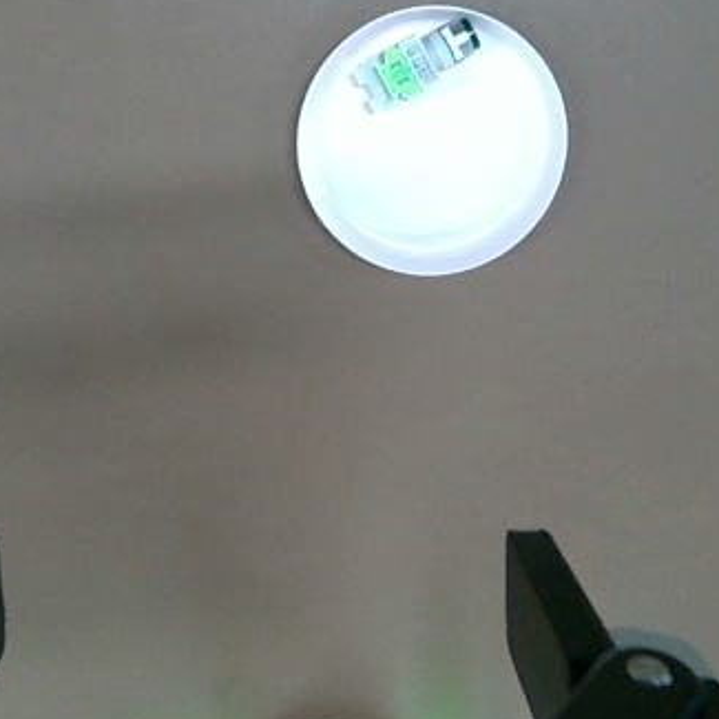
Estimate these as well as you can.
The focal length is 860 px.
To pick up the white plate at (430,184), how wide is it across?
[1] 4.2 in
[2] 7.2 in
[2]
